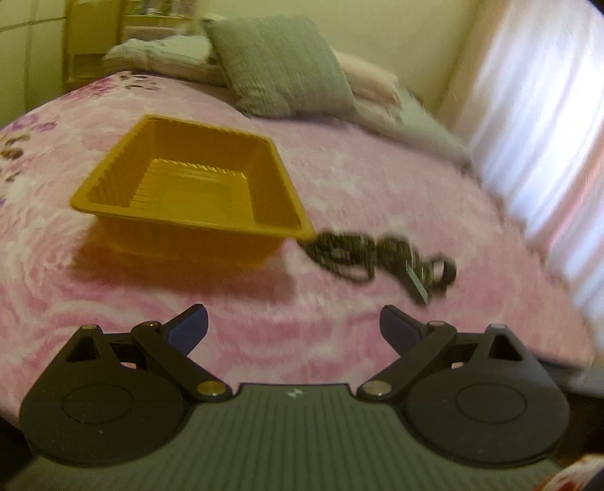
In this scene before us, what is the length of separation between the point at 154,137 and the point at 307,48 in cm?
60.1

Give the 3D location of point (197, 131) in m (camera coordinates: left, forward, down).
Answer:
(0.144, 0.380, -0.160)

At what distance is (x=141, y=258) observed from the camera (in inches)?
9.25

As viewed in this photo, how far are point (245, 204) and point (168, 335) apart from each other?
29.6cm

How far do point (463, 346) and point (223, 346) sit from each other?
0.567ft

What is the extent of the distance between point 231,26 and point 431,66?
1952mm

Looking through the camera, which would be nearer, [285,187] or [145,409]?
[145,409]

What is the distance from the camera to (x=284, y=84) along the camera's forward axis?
2.269 feet

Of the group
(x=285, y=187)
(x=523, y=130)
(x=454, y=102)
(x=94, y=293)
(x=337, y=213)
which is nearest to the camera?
(x=94, y=293)

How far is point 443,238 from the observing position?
1.717ft

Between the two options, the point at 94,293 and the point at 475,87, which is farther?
the point at 475,87

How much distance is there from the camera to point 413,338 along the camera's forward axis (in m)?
0.097

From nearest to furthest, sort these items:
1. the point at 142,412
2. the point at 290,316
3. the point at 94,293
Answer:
the point at 142,412 < the point at 94,293 < the point at 290,316

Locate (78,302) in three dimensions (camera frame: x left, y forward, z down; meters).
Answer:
(0.177, 0.175, 0.052)

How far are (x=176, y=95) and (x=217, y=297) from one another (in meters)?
0.680

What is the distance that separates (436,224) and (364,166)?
234 mm

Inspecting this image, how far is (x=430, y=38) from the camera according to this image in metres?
1.657

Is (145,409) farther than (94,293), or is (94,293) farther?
(94,293)

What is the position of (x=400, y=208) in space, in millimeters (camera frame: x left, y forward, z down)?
(-222, 561, -64)

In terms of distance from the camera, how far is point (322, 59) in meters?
0.738

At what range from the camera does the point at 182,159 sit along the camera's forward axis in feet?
1.304

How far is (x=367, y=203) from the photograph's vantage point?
20.52 inches

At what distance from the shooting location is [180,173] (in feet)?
1.242
